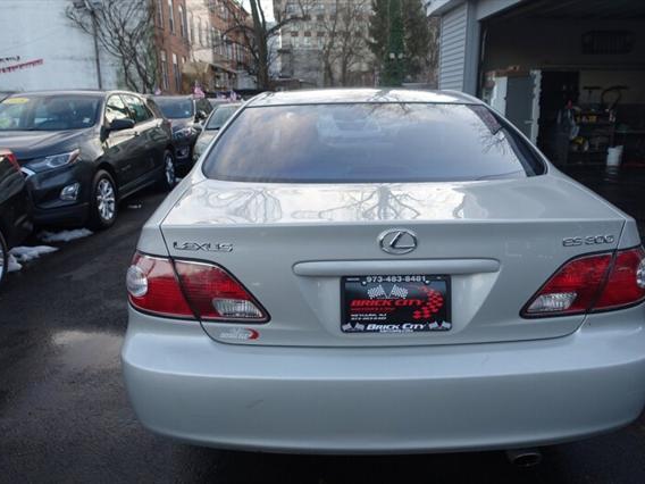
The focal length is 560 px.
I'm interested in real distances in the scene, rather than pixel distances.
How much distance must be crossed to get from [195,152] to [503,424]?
859 centimetres

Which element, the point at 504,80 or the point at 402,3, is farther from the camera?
the point at 402,3

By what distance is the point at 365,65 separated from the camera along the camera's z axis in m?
66.6

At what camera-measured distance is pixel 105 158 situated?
22.9 ft

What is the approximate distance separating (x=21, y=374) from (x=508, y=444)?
2.90 metres

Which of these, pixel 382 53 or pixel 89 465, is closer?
pixel 89 465

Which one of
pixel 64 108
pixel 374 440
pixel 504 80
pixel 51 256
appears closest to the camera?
pixel 374 440

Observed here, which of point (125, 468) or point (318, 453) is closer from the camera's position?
point (318, 453)

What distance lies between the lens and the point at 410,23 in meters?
52.9

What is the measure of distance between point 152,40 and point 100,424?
27.2 metres

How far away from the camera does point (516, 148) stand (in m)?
2.77

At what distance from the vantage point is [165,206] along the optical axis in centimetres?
231

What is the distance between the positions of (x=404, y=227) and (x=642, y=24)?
15.6 metres

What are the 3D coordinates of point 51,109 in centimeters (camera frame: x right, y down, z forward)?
(-348, -170, 734)

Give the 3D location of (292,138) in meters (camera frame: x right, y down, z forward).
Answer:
(-0.15, -0.51, 2.79)

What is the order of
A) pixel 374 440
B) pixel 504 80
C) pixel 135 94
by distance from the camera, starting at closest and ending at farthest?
1. pixel 374 440
2. pixel 135 94
3. pixel 504 80

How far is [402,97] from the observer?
10.5 feet

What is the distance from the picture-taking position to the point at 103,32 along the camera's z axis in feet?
86.5

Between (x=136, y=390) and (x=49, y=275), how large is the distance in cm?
384

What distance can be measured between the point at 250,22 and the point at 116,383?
145 ft

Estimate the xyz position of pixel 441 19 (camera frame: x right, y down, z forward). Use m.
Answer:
(3.28, -6.14, 15.51)

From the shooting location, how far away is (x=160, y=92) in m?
27.6

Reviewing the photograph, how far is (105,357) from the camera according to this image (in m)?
3.63
